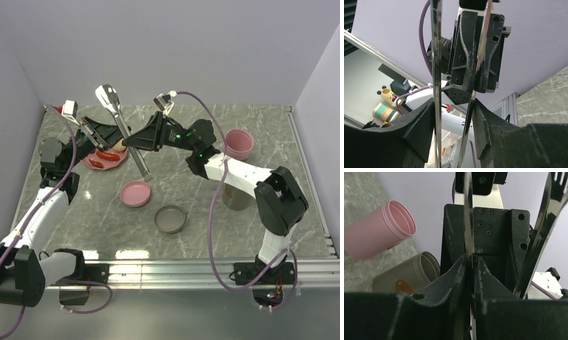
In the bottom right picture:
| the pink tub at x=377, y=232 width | 10.2 cm |
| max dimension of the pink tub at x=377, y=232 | 18.6 cm |
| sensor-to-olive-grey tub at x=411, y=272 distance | 49.8 cm |
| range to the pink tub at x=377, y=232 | 48.7 cm |
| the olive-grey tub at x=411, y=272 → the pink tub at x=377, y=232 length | 12.8 cm |
